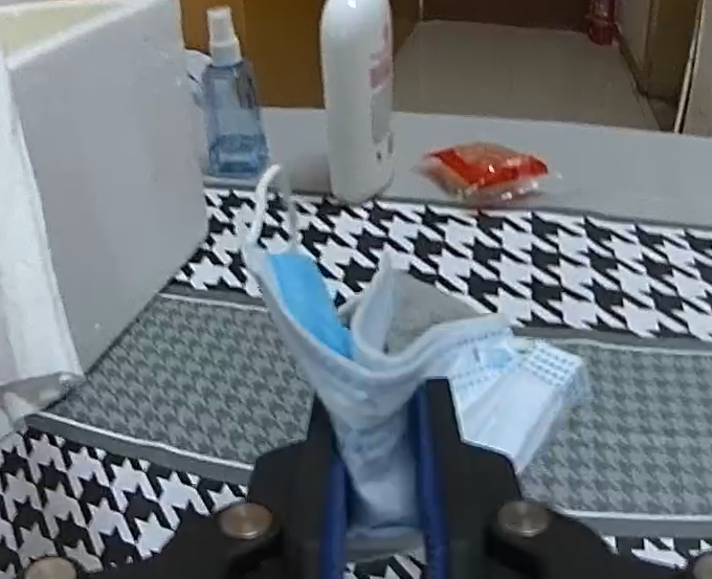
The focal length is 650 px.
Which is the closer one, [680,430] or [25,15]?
[680,430]

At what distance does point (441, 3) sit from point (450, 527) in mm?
3997

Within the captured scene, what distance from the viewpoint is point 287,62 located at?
173.8 cm

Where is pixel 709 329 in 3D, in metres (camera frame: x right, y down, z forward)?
(0.193, 0.025, 0.314)

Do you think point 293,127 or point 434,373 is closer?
point 434,373

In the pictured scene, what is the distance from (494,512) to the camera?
8.0 centimetres

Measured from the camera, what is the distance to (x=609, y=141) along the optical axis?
0.504 meters

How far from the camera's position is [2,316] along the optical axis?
0.504 ft

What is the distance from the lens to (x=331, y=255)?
392mm

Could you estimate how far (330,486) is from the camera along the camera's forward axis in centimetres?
9.0

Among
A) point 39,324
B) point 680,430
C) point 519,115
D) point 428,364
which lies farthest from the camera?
point 519,115

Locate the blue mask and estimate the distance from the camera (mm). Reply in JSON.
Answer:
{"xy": [381, 408], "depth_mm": 105}

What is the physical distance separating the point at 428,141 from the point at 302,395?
289 mm

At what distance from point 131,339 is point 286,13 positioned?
61.14 inches

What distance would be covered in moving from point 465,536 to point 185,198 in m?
0.332

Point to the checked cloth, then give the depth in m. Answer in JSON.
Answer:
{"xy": [695, 271], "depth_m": 0.357}

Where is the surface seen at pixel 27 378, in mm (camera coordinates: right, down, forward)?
(-85, 25, 150)

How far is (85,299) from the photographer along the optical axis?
0.987 ft

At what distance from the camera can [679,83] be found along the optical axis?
2.487m
